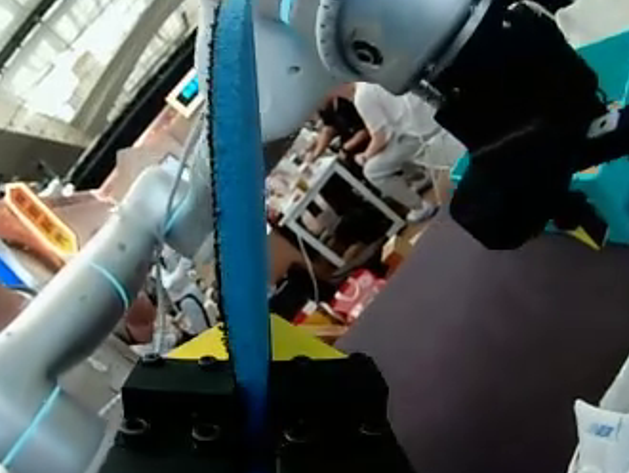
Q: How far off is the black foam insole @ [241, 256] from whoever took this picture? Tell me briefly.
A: Maybe 0.08 m.
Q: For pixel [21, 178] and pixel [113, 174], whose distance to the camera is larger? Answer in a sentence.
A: Pixel [113, 174] is deeper.
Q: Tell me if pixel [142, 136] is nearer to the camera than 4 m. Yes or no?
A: No
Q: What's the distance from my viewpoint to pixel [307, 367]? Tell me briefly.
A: Estimated at 0.09 m.
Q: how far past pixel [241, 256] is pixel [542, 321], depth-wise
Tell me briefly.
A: Close to 0.43 m.
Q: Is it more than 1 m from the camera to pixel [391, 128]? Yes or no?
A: Yes
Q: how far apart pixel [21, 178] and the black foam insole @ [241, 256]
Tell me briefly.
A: Looks like 7.46 m.
